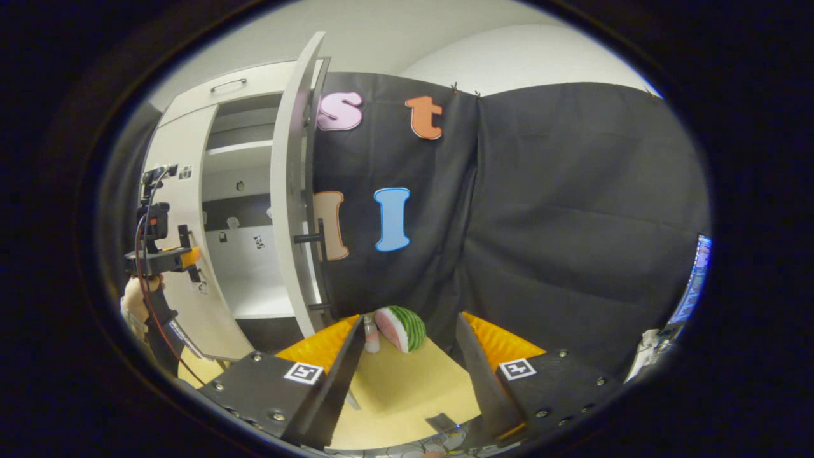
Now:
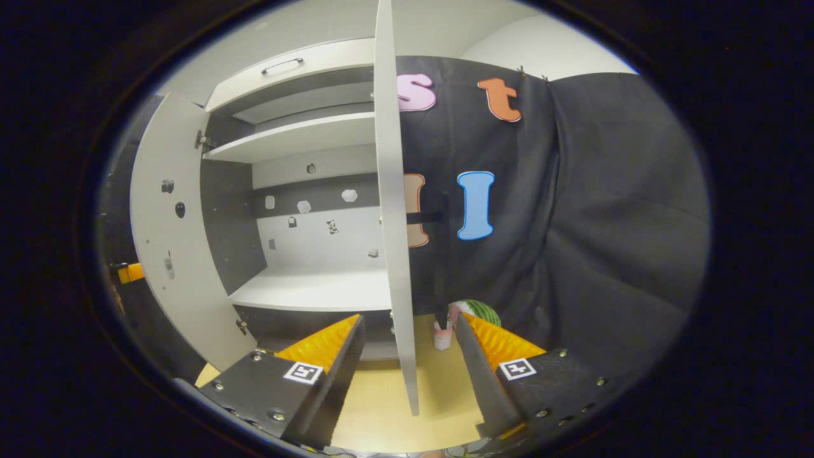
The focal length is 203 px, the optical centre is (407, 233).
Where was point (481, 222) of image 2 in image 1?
[397, 234]
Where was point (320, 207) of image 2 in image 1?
[248, 223]
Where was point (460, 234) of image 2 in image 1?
[378, 246]
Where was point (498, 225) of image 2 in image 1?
[414, 236]
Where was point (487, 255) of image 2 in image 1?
[406, 264]
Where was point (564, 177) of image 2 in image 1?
[479, 190]
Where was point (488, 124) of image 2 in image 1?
[408, 142]
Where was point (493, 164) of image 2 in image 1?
[410, 180]
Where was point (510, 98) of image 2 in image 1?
[434, 115]
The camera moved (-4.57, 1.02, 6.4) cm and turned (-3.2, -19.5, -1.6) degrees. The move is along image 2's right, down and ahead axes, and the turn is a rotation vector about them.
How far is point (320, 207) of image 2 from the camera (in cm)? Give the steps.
Same point in image 1: (248, 223)
Lens distortion: too large to triangulate
Depth by eye ≈ 61.9 cm
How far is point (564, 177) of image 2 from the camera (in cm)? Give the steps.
Same point in image 1: (479, 190)
Lens distortion: too large to triangulate
Depth by eye ≈ 63.6 cm
